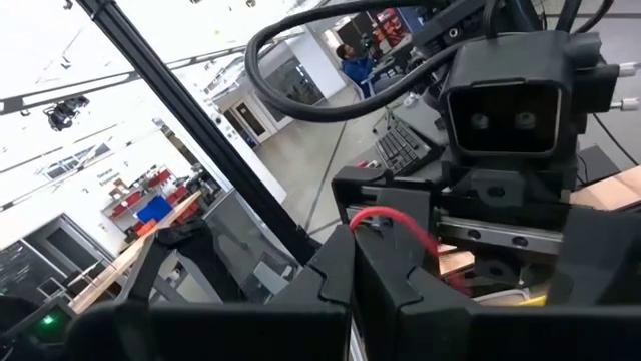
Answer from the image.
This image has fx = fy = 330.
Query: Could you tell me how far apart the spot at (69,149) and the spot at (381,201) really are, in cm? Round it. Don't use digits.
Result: five hundred seventy-one centimetres
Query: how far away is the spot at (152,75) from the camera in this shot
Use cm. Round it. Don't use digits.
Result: fifty-one centimetres
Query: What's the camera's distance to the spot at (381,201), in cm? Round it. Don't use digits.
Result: seventeen centimetres
